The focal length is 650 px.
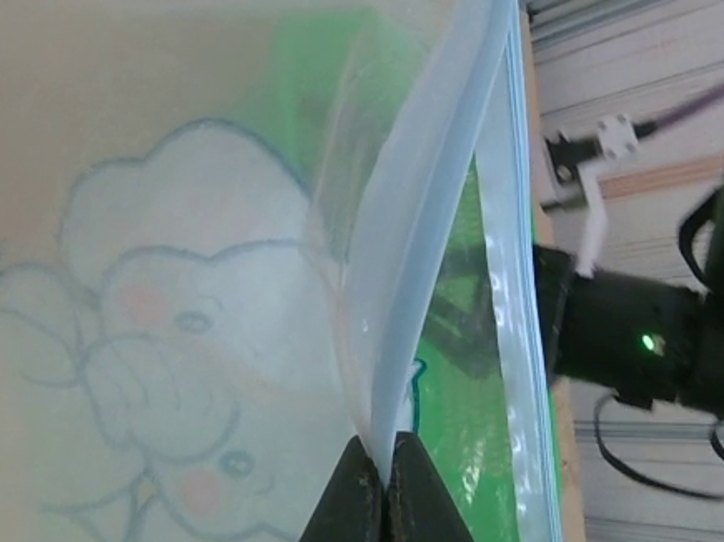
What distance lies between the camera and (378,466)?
0.285 ft

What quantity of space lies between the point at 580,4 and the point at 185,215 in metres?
0.668

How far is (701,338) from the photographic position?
0.911 feet

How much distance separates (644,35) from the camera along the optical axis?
2.552 feet

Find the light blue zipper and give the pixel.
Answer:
(508, 178)

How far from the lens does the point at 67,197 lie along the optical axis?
343mm

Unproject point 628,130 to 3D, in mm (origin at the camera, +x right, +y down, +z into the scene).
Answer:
(121, -64, 289)

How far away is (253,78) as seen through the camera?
0.376 metres

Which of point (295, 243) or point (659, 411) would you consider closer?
point (295, 243)

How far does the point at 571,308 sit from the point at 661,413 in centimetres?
55.2

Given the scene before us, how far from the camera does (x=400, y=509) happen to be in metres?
0.076

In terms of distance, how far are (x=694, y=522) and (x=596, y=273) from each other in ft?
1.905

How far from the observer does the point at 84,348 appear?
336 millimetres

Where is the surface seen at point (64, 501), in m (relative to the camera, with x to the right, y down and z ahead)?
(-0.144, 0.111, 0.320)

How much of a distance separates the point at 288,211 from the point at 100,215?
10.1cm

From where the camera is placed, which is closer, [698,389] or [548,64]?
[698,389]

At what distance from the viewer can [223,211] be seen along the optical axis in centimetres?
36.4

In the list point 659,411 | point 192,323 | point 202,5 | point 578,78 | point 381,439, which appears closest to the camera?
point 381,439
